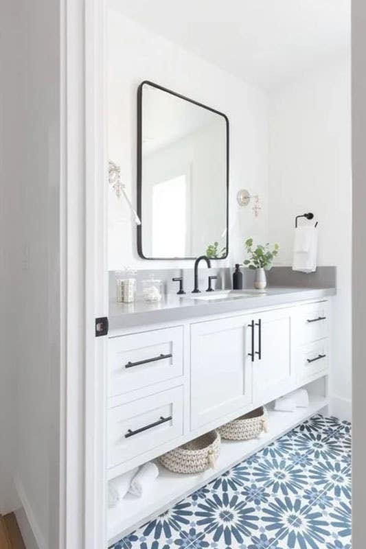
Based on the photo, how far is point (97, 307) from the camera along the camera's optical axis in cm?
109

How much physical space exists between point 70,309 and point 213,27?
1984 millimetres

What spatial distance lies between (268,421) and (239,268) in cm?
104

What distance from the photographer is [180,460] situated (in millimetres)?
1722

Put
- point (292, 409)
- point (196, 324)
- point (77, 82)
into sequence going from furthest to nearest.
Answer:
point (292, 409) > point (196, 324) > point (77, 82)

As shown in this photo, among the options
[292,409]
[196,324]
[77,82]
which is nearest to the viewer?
[77,82]

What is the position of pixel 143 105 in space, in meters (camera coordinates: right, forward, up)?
(-0.23, 2.13, 0.99)

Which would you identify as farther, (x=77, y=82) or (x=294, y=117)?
(x=294, y=117)

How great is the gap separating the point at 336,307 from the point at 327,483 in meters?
1.19

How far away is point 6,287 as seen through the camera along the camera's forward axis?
155cm

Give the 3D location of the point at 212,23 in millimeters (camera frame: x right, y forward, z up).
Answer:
(172, 2117, 1460)

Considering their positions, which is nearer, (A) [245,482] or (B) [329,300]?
(A) [245,482]

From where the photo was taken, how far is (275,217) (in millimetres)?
2941

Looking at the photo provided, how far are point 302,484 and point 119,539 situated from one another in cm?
92

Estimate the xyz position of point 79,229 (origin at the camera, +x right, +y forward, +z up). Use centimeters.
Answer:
(-30, 105, 13)

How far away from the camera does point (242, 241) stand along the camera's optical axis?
2.80 meters

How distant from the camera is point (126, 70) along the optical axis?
2.07 m

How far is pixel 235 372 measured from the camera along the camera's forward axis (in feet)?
6.10

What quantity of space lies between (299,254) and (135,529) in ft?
6.45

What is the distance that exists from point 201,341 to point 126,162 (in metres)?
1.12

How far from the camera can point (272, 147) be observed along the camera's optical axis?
2.95 m

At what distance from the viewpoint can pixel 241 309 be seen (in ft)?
6.05

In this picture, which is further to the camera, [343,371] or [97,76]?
[343,371]
